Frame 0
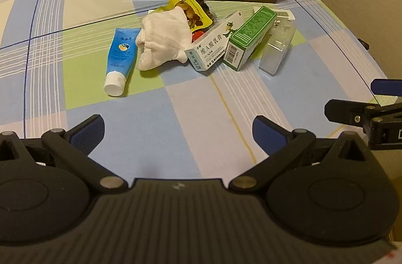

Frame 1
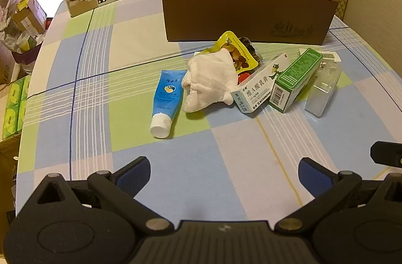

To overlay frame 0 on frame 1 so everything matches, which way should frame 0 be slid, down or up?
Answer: Down
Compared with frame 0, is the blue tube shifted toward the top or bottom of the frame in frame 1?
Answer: Bottom
